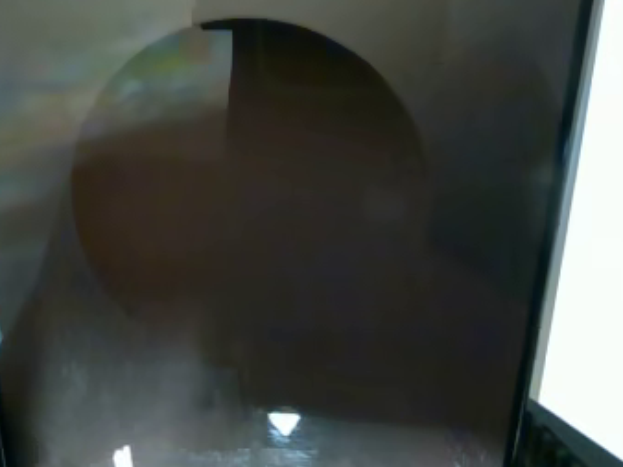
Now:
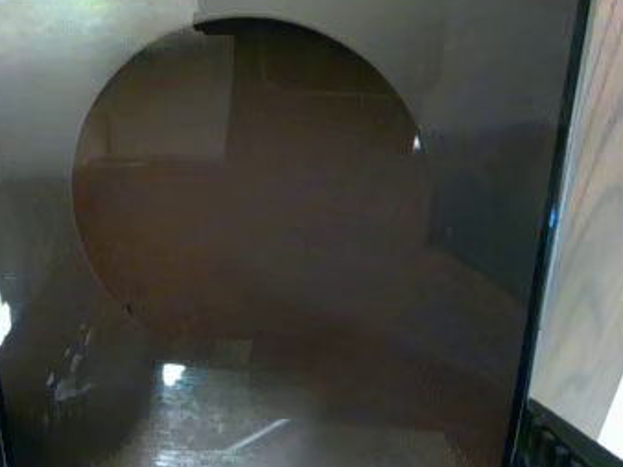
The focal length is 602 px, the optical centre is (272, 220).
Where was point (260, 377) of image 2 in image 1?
moved
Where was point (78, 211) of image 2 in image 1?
moved
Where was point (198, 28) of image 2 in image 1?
moved
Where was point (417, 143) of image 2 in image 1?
moved
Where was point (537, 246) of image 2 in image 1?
on the gripper
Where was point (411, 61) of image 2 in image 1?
moved
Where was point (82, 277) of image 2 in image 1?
moved
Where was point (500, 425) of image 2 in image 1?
on the gripper
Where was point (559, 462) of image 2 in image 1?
on the gripper
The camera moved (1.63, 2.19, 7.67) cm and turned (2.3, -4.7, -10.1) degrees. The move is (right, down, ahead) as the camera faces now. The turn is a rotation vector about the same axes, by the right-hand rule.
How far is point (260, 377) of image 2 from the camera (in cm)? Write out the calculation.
In image 1: it moved, so can't triangulate
Depth ≈ 8.5 cm
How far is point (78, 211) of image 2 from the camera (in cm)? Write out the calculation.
In image 1: it moved, so can't triangulate
Depth ≈ 7.7 cm
